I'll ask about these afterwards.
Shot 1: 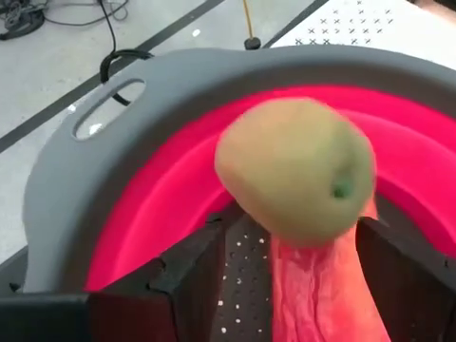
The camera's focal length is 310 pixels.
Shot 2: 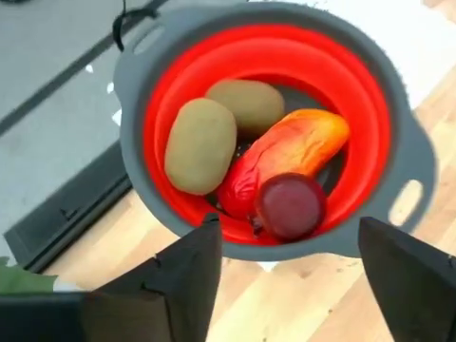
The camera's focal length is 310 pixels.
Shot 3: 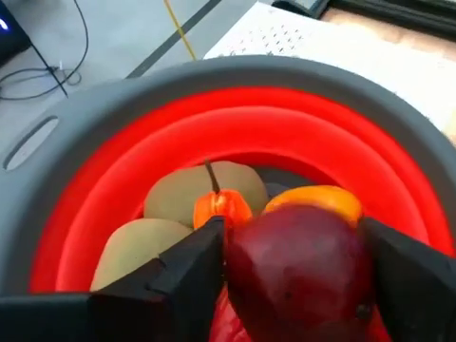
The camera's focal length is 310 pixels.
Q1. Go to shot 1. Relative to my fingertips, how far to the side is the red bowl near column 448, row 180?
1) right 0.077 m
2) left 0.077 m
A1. 1

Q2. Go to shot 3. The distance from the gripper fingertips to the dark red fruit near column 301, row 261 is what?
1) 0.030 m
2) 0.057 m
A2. 1

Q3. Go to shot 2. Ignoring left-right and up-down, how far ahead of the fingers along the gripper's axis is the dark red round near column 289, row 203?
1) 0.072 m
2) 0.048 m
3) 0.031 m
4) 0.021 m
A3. 1

